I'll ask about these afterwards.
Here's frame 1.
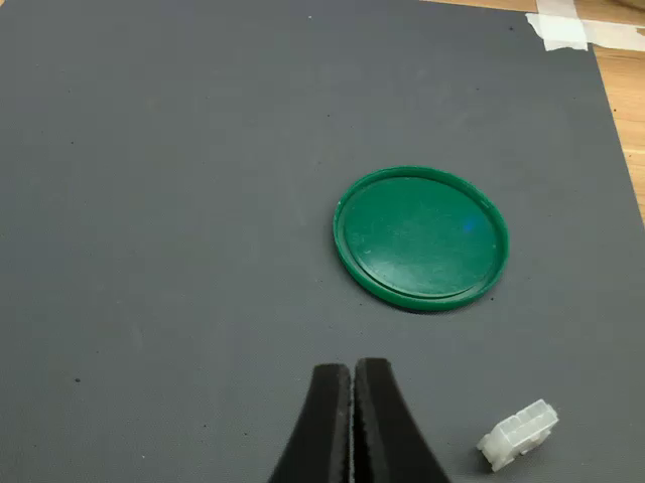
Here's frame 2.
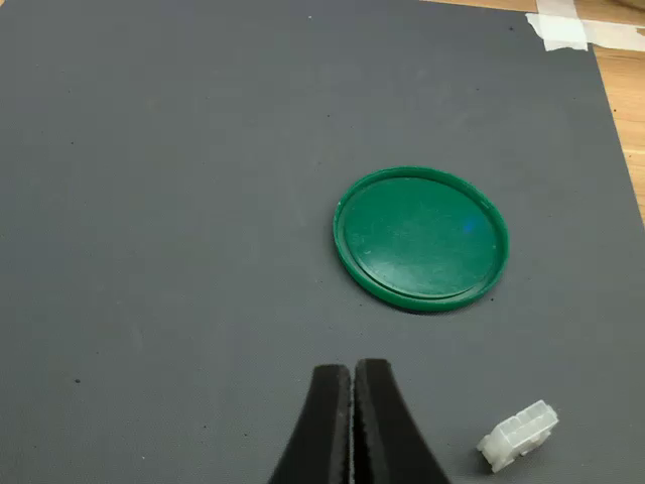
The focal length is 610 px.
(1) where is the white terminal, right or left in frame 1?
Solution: right
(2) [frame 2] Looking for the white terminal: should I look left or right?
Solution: right
